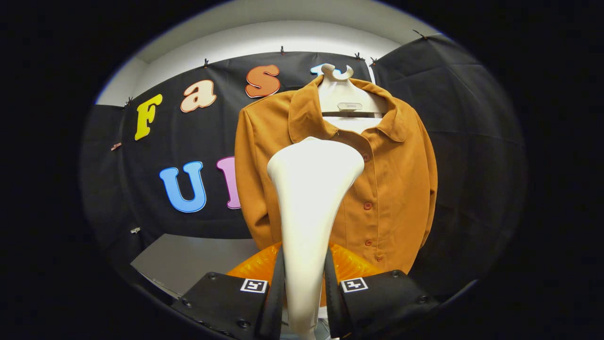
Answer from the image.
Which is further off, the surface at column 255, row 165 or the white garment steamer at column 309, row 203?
The surface at column 255, row 165 lies farther out.

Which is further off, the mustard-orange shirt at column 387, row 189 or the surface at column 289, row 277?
The mustard-orange shirt at column 387, row 189 lies farther out.

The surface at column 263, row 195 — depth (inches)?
Somewhere near 10.1 in.

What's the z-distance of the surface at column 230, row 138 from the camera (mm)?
Estimated at 707 mm.

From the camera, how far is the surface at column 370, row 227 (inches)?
10.6 in.

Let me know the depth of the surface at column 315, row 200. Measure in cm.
11.4 cm from the camera.

